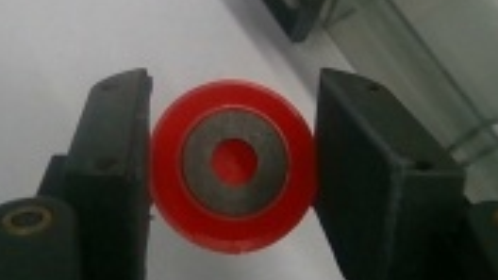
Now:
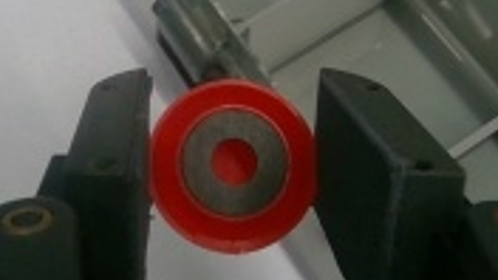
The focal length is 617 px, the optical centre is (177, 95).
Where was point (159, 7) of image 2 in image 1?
out of view
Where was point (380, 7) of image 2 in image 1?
out of view
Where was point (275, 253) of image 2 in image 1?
hidden
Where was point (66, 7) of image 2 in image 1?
out of view
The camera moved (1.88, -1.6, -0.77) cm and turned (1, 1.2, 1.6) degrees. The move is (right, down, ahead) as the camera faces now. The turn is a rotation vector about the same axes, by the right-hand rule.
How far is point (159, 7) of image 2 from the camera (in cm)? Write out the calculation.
In image 1: out of view, so can't triangulate
Depth by eye ~ 15.8 cm
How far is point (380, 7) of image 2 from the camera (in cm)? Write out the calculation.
In image 1: out of view, so can't triangulate
Depth by eye ~ 18.3 cm
